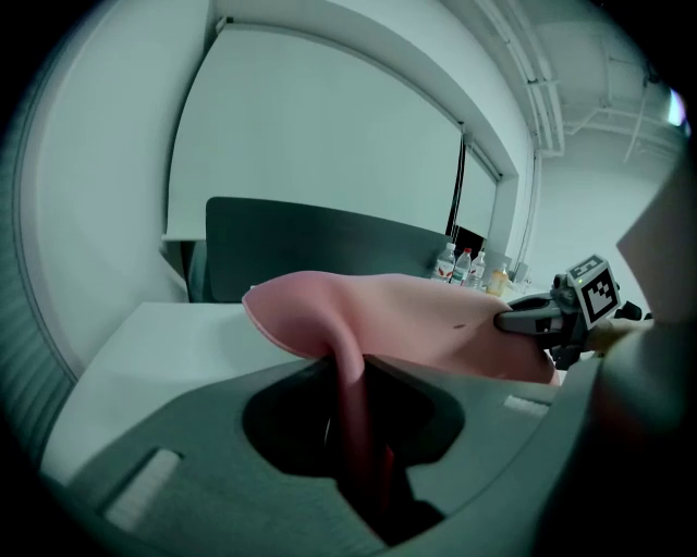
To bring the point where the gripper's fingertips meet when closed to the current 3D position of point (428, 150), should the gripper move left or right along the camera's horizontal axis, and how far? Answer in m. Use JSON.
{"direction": "right", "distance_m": 0.390}

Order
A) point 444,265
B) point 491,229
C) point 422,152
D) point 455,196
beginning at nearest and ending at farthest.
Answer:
point 444,265, point 422,152, point 455,196, point 491,229

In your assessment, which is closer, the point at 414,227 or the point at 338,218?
the point at 338,218

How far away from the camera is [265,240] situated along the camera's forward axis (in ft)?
1.12

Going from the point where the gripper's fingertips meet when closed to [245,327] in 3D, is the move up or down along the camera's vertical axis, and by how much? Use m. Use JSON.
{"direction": "down", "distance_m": 0.058}

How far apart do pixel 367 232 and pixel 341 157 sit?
320mm

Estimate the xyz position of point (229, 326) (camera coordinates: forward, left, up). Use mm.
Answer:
(298, 250, -109)

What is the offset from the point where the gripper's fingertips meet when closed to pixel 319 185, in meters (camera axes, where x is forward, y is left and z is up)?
(0.408, 0.102, 0.362)

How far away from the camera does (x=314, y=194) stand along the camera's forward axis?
0.52 m

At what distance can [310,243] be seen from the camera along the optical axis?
0.39 metres

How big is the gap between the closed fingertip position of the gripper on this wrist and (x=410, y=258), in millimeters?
490

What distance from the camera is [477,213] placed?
42.62 inches

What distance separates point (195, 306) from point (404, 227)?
2.046ft

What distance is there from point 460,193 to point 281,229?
1.14m

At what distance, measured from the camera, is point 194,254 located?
51.0cm

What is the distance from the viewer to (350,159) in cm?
52.4

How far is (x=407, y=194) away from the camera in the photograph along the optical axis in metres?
0.68

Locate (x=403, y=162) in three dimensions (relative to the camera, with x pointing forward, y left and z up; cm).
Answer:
(61.5, -24.5, 49.3)

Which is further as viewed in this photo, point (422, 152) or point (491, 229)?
point (491, 229)

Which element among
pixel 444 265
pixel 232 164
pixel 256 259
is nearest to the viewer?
pixel 256 259

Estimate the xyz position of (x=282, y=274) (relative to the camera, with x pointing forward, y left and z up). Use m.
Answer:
(0.386, 0.158, 0.002)

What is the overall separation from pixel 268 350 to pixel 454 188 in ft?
3.82

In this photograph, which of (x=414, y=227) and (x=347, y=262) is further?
(x=414, y=227)

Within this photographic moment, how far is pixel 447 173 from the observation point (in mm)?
746

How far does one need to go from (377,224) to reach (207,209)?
40.9 centimetres

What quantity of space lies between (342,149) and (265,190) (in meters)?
0.30

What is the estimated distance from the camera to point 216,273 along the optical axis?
1.042 feet
